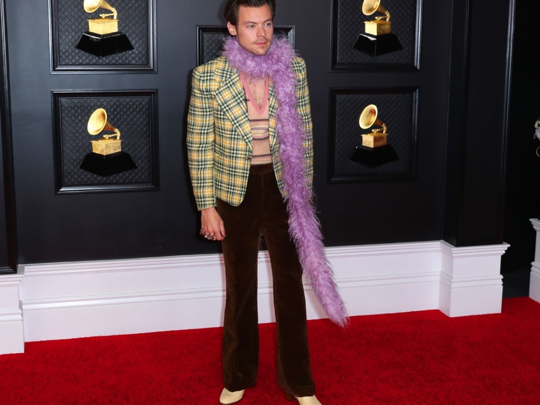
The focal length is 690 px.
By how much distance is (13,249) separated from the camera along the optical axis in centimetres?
316

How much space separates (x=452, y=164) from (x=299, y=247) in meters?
1.38

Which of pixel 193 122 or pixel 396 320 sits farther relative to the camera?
pixel 396 320

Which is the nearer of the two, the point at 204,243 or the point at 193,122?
the point at 193,122

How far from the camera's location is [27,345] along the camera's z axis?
10.7ft

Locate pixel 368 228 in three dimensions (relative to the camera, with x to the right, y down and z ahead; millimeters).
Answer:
(519, 139, 3619)

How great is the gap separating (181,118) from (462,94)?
1.42 metres

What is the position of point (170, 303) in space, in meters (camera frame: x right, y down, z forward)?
(-0.50, 0.50, 3.43)

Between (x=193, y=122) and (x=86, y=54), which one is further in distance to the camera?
(x=86, y=54)

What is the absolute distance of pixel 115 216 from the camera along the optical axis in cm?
333

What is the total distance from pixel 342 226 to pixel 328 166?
33 cm

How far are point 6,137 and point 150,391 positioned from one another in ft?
4.24

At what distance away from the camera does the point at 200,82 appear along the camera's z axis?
2.48 m

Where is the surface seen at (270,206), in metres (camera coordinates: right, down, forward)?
(0.00, 0.02, 2.56)

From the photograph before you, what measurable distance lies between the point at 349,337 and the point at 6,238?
168 centimetres

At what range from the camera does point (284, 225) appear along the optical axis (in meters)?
2.58

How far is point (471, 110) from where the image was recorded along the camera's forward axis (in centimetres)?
350

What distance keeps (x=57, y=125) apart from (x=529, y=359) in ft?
7.91

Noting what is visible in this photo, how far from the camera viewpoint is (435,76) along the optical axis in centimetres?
355

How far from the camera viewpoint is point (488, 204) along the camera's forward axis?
11.9 ft

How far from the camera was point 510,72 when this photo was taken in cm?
350
